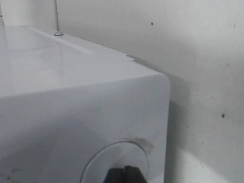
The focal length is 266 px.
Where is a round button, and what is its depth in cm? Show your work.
Position in the image: (107, 161)
Opposite edges: (80, 182), (146, 152)
Span in the image = sqrt((146 - 80)^2 + (182 - 152)^2) = 72 px
Physical span ≈ 3.4 cm
Depth = focal length * physical span / span in the image = 266 * 3.4 / 72 = 12.6 cm
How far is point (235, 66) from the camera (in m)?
0.113
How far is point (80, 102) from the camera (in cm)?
10.7
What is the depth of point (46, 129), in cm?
10.3
